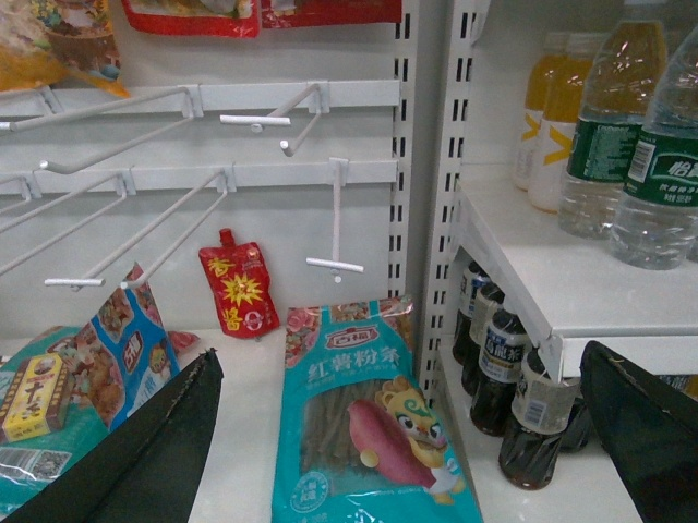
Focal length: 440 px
(1) What's the camera's distance to the spot at (194, 135) in cm? No need to be exact. Reply in plain English.
Solution: The spot at (194, 135) is at a depth of 55 centimeters.
(2) What's the depth of the spot at (291, 340) in this frame in cm? No need to be exact. Reply in plain English.
Solution: The distance between the lens and the spot at (291, 340) is 66 centimeters.
(3) Depth of the spot at (534, 420) from the viewer in cm? No need to be exact. Reply in plain English.
Solution: From the viewpoint of this photo, the spot at (534, 420) is 47 centimeters away.
